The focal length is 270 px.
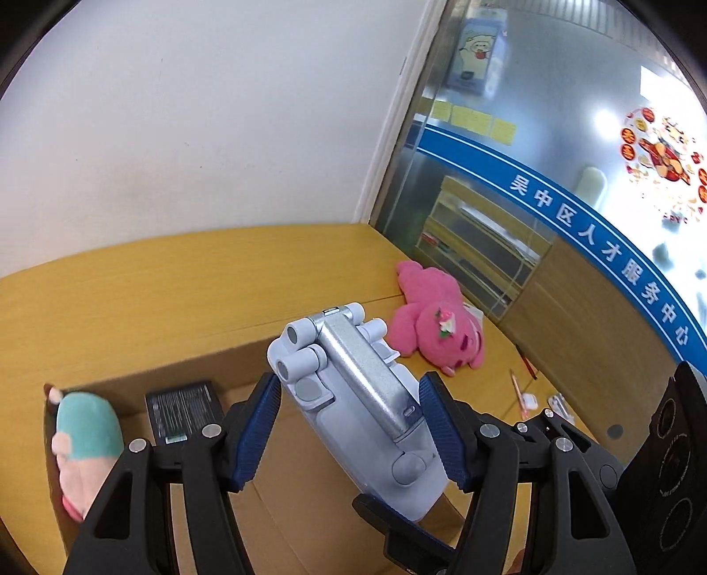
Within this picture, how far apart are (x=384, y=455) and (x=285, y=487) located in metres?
0.285

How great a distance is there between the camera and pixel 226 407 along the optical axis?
35.8 cm

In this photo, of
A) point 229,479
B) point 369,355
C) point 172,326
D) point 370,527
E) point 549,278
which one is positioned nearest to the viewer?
point 229,479

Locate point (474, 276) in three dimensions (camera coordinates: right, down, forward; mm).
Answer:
(396, -92, 799)

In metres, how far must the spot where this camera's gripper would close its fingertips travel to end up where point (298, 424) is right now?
0.294

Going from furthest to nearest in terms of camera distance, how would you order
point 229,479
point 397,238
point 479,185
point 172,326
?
point 397,238 > point 479,185 > point 172,326 > point 229,479

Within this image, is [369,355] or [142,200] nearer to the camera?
[369,355]

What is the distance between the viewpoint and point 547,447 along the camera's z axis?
0.060 m

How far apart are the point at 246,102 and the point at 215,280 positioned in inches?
17.67

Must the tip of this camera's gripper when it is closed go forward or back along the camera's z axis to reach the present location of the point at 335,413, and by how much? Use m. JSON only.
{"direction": "back", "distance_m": 0.021}

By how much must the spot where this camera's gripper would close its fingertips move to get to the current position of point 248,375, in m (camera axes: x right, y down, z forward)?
(-0.152, 0.071, 0.250)

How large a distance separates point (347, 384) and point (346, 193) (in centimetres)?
87.3

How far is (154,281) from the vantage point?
0.499 m

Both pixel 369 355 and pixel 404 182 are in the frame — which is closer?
pixel 369 355

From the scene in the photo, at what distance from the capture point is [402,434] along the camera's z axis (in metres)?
0.103

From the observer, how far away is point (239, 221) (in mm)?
732

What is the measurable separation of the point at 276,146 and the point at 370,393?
2.400 feet

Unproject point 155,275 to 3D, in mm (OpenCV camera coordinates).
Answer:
(-451, -70, 512)

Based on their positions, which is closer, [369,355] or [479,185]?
[369,355]

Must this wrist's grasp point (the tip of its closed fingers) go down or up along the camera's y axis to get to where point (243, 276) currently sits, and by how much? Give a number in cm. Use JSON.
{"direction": "up", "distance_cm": 10.1}

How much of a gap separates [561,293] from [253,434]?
781 mm

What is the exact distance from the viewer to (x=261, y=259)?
0.663 meters

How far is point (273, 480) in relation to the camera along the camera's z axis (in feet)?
0.982

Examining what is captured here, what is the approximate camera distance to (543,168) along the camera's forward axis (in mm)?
520

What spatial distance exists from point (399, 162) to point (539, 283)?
619mm

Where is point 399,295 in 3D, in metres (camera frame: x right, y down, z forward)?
(0.129, -0.026, 0.708)

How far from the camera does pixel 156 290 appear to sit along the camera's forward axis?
482 millimetres
